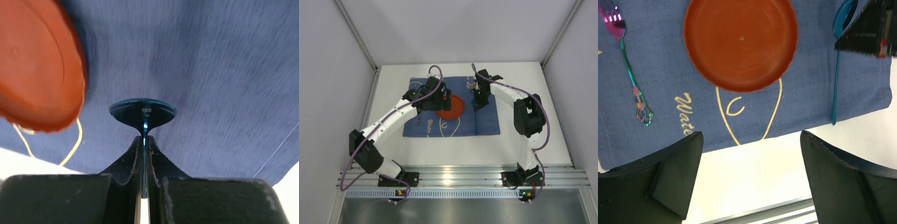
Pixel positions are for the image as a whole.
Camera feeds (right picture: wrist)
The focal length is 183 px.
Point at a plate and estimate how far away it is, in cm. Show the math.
Location: (740, 42)
Edges: (686, 46), (796, 46)
Size in the image = 796 - 686 = 110 px
Physical size ≈ 17.2 cm
Depth = focal length × physical size / size in the image = 183 × 17.2 / 110 = 28.6 cm
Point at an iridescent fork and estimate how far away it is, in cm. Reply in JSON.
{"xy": [627, 68], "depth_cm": 27.5}
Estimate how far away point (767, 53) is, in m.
0.30
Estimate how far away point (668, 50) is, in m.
0.28
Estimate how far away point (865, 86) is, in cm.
34.9
